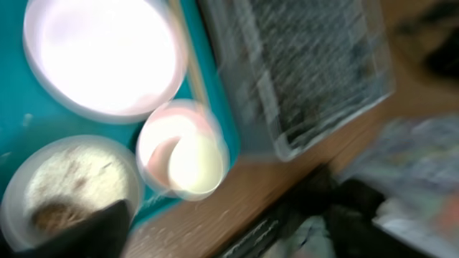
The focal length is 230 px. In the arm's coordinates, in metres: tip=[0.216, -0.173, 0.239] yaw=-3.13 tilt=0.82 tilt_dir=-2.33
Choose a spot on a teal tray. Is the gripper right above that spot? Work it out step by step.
Teal tray: at (37, 122)
Spot straight below the gripper: (113, 172)
Error right in the image ≈ -0.076 m
Error up in the image ≈ 0.056 m
Image right, in the arm's axes = (cos(yaw), sin(yaw)) = (cos(-3.13), sin(-3.13)) = (-1.000, -0.012)
Image up, in the arm's axes = (-sin(yaw), cos(yaw)) = (0.012, -1.000)
Move = error right · image right + error up · image up = -0.076 · (-1.000, -0.012) + 0.056 · (0.012, -1.000) = (0.077, -0.055) m
New position = tip + move = (0.216, -0.173) + (0.077, -0.055) = (0.293, -0.228) m
Length of the move = √(0.077² + (-0.055)²) = 0.095 m
Lined up (within 0.02 m)? 0.095 ≥ 0.02, so no
